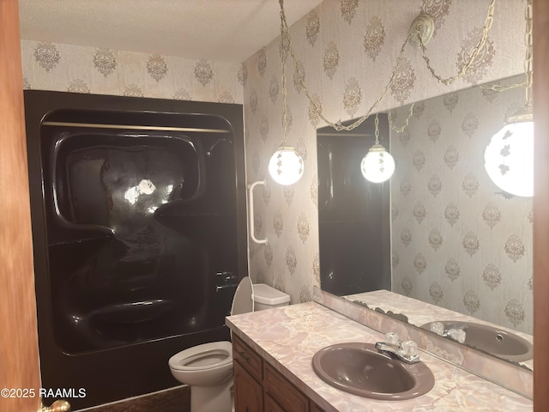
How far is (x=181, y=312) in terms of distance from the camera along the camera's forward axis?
136 inches

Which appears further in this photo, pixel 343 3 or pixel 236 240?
pixel 236 240

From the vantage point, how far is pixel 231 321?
6.77 ft

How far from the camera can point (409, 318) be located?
1664 mm

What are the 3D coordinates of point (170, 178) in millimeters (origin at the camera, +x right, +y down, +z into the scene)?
(-910, -236, 3398)

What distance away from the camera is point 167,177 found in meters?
3.40

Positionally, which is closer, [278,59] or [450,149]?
[450,149]

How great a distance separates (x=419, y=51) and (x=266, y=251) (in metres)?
1.89

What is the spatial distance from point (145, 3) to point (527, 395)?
249cm

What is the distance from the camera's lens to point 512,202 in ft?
4.25

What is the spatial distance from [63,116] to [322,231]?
211 cm

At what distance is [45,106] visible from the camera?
270cm

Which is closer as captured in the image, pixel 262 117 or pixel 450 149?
pixel 450 149

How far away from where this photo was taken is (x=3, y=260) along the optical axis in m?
0.67

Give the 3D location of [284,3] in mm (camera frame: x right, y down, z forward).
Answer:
(56, -1152, 2211)

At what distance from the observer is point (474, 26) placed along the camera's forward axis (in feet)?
4.47

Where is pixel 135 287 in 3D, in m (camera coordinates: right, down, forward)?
(-1.18, 0.69, 3.32)

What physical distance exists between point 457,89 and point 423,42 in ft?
0.87

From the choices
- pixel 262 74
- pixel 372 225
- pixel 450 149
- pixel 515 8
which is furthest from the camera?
pixel 262 74

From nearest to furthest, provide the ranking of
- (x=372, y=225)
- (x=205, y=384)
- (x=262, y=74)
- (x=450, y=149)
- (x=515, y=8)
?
(x=515, y=8)
(x=450, y=149)
(x=372, y=225)
(x=205, y=384)
(x=262, y=74)

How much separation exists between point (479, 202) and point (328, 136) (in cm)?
99

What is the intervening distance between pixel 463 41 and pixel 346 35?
75 centimetres

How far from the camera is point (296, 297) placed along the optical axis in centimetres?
263
